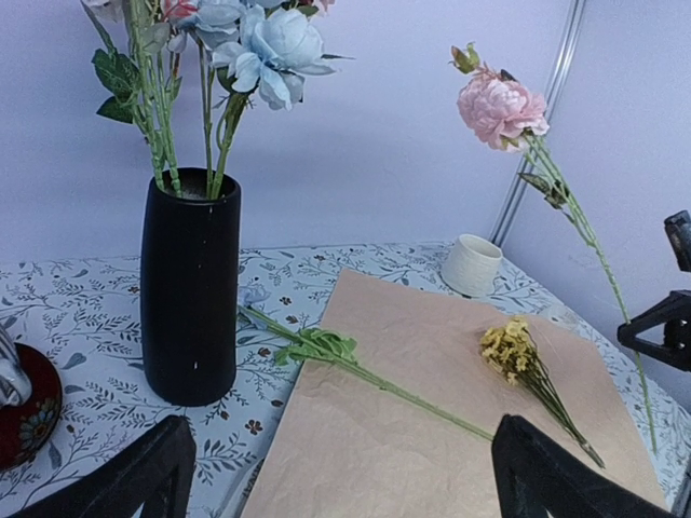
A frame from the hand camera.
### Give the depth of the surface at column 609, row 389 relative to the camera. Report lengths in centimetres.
48.1cm.

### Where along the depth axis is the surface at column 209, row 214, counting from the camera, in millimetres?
238mm.

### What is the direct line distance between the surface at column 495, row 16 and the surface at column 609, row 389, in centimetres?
71.6cm.

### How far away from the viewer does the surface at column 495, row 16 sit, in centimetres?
57.4cm.

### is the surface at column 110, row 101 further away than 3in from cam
Yes.

